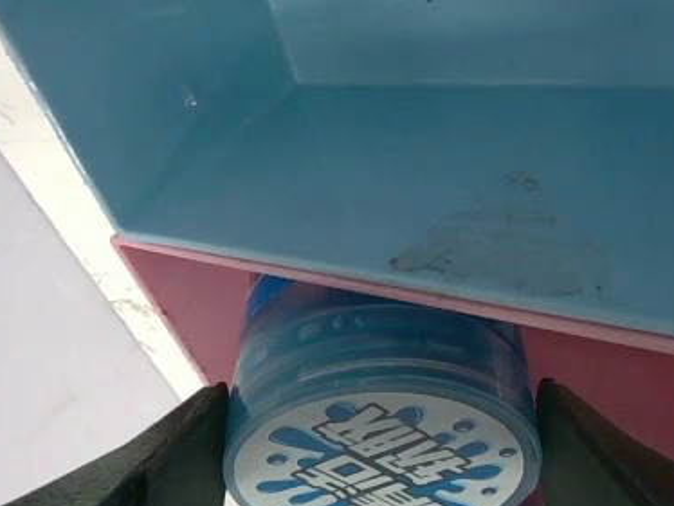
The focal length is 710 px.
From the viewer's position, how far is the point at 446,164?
148mm

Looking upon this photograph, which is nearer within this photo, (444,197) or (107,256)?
(444,197)

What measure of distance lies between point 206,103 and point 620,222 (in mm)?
104

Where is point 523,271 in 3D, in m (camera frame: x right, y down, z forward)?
(0.031, 0.003, 0.116)

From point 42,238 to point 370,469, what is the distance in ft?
0.941

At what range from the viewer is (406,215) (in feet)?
0.451

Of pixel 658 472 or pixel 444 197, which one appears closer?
pixel 658 472

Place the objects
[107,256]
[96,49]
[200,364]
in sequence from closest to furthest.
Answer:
[96,49]
[200,364]
[107,256]

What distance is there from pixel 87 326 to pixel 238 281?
0.744ft

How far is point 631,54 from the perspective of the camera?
14.3cm

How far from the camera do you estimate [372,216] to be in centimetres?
14.0

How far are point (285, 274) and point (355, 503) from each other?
0.049 meters

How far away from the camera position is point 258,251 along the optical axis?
0.142 metres

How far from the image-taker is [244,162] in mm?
173

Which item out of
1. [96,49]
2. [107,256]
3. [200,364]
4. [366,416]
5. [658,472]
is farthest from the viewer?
[107,256]

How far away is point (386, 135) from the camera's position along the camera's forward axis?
0.165 metres

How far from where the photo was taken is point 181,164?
0.565ft

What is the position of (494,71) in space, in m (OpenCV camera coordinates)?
(0.037, -0.042, 0.165)

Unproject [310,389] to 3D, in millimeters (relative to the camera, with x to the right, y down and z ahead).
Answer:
(-4, 24, 122)

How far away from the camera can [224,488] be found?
0.429 feet

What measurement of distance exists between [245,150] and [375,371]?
0.260ft

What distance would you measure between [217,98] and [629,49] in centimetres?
9.6
